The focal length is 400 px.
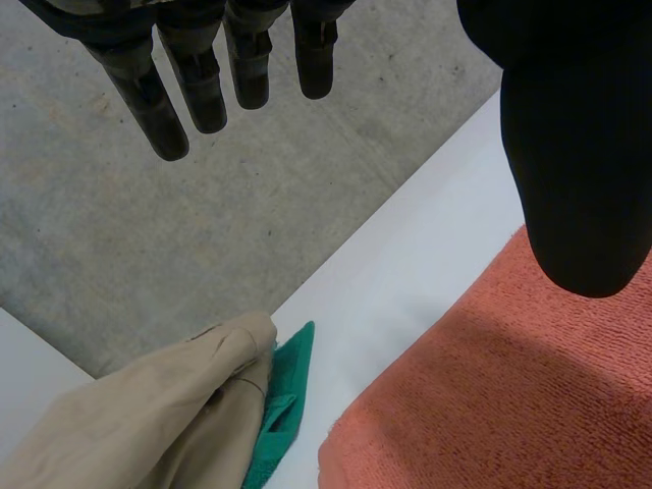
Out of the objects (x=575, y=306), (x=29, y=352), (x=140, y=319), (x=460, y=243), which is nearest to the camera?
(x=575, y=306)

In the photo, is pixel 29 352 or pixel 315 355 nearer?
pixel 315 355

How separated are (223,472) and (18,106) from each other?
58.1cm

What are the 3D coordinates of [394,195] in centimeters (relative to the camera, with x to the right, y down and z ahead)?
(11.3, -8.8, 66.6)

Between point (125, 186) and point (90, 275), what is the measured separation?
14.9cm

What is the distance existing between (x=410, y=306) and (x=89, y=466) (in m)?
0.252

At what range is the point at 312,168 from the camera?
2.149ft

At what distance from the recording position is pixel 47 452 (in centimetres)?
28.3

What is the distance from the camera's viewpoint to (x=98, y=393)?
336 millimetres

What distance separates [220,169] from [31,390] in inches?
15.43

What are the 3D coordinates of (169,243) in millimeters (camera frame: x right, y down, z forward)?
(-248, -6, 630)

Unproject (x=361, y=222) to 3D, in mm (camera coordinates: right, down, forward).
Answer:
(58, -43, 683)

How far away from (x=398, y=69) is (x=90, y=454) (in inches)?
25.48

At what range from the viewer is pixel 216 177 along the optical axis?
62.9cm

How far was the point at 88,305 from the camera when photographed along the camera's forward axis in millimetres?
621

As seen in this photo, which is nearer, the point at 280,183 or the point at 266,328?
the point at 266,328

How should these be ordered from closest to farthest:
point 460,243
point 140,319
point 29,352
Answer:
point 460,243 → point 29,352 → point 140,319

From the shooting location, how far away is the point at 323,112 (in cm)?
64.5

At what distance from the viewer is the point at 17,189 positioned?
57.9 centimetres

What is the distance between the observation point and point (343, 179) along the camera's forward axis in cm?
66.8

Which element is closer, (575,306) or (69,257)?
(575,306)

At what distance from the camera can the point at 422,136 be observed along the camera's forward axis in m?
0.682

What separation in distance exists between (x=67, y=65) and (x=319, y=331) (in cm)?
52.2
